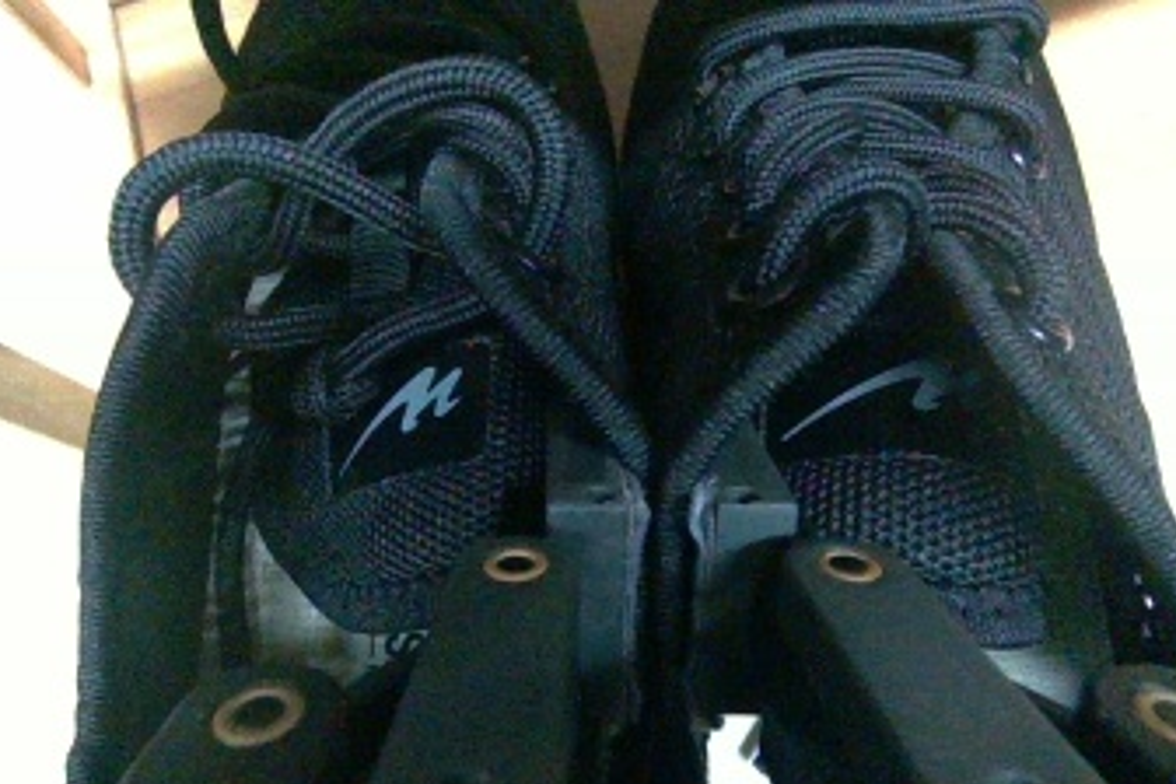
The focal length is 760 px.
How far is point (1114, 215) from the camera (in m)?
0.203
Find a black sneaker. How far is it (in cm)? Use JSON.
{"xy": [372, 323], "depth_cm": 9.6}
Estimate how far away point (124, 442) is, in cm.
8.7
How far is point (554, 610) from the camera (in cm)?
6.8
